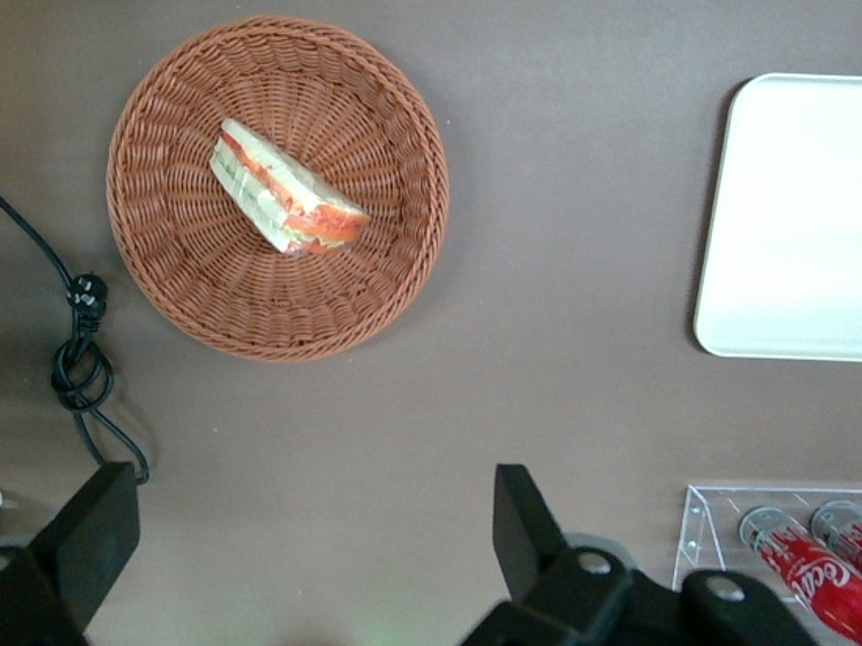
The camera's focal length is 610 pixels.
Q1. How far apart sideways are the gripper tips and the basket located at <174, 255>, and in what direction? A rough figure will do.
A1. Should be 16 cm to the left.

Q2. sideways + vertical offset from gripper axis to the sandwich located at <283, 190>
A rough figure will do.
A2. Move the gripper 5 cm to the left and 7 cm up.

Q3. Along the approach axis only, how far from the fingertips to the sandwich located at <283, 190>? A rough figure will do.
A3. 31 cm or so.

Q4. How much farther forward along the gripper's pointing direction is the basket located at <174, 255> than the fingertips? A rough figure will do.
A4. About 41 cm, forward only.

